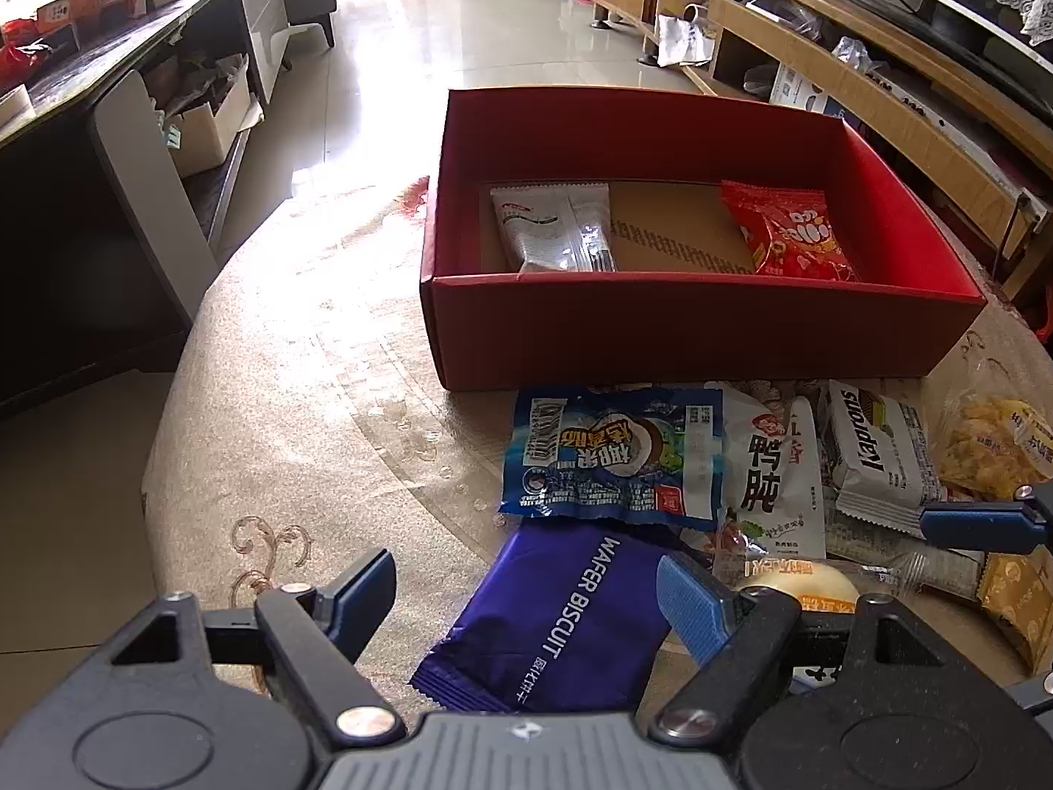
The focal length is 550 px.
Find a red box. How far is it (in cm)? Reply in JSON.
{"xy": [498, 332], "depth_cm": 21.3}
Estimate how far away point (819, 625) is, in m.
0.086
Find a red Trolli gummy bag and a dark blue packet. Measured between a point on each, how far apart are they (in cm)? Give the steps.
Red Trolli gummy bag: at (788, 232), depth ≈ 29.3 cm
Dark blue packet: at (625, 454), depth ≈ 21.0 cm
Offset across the image ≈ 18.0 cm
Depth offset = 29.3 − 21.0 = 8.3 cm
Total distance = √(offset across the image² + depth offset²) = √(18.0² + 8.3²) = 19.8 cm
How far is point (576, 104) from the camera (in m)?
0.293
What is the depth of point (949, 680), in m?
0.055
